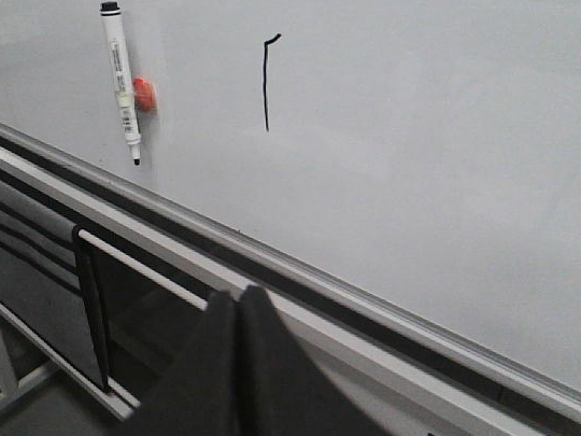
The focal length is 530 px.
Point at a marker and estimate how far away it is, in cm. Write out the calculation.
Location: (111, 13)
Endpoints: (108, 2), (136, 165)
Size in pixels = √((136 - 108)² + (165 - 2)²) = 165 px
Physical size ≈ 13.7 cm
Distance = focal length · physical size / size in pixels = 530 · 13.7 / 165 = 44.0 cm
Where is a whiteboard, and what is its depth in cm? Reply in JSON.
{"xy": [412, 171], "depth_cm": 30.9}
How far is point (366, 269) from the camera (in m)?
0.361
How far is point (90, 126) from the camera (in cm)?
52.5
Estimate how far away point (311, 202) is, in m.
0.370
